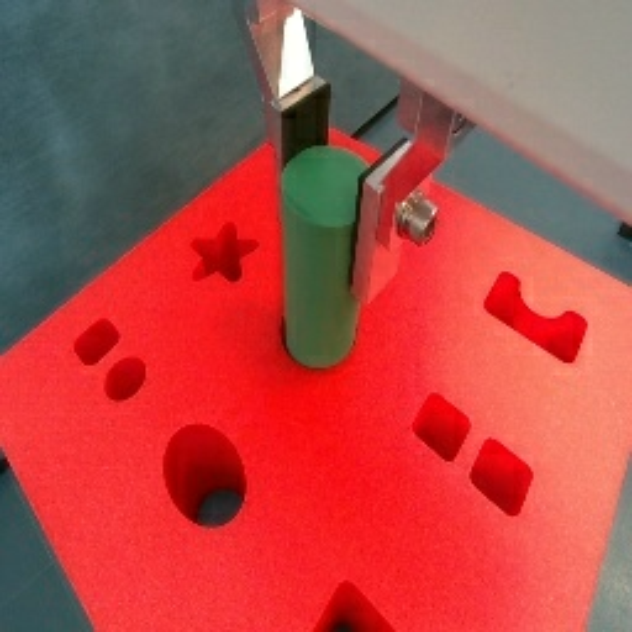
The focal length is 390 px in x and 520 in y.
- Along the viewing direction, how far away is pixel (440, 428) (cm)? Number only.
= 16.7
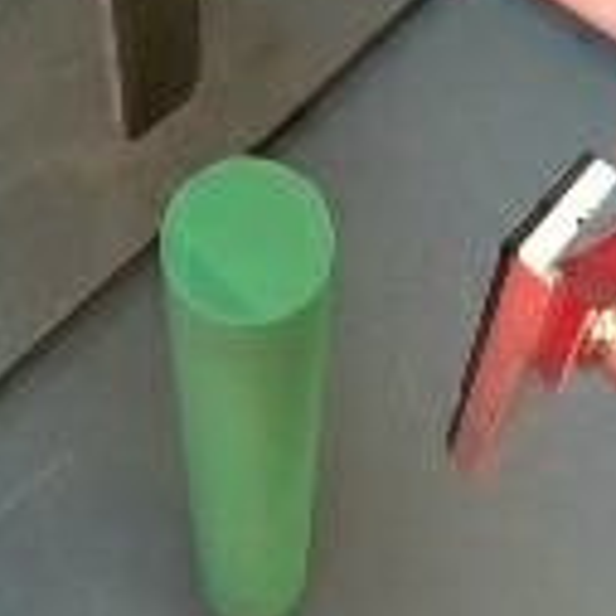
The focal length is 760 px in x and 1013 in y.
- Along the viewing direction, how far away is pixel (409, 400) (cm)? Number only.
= 25.0
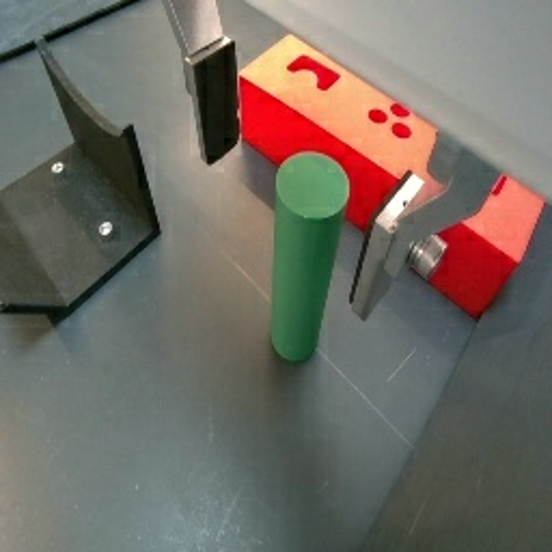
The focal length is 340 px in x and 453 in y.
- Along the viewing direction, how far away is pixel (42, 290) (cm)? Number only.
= 22.2
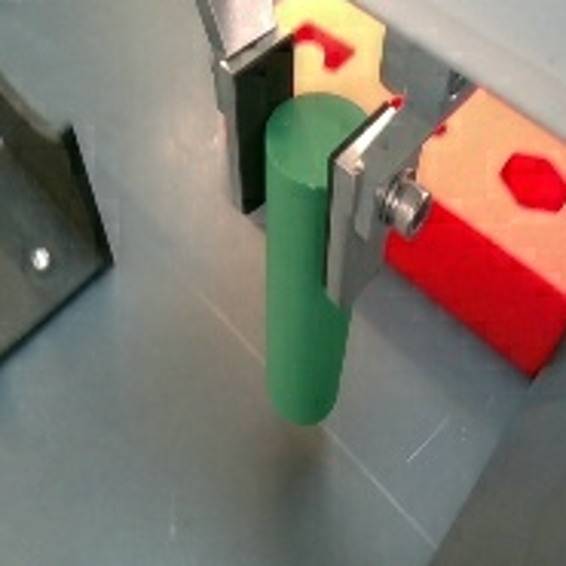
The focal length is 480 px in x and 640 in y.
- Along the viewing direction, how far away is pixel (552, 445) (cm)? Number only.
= 20.0
